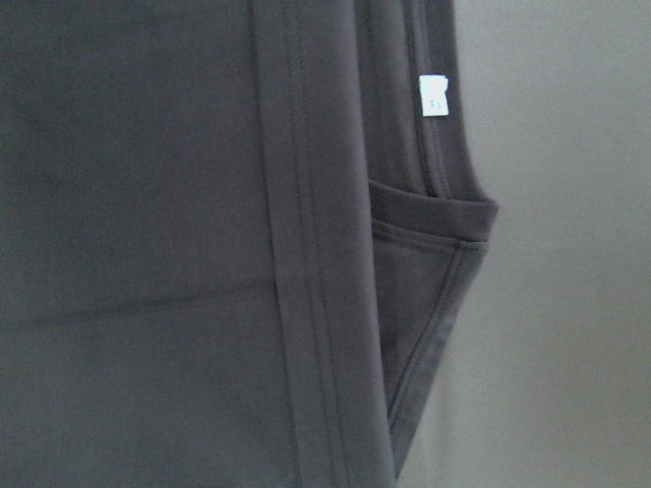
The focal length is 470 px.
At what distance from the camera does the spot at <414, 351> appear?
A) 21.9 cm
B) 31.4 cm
A
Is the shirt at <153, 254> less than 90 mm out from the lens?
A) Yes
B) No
B
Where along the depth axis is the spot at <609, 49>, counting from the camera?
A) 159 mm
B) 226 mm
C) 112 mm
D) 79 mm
B
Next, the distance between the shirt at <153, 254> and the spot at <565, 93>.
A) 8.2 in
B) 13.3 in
A
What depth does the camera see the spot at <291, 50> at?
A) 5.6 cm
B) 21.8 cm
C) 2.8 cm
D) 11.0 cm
B
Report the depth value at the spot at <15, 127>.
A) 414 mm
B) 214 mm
B
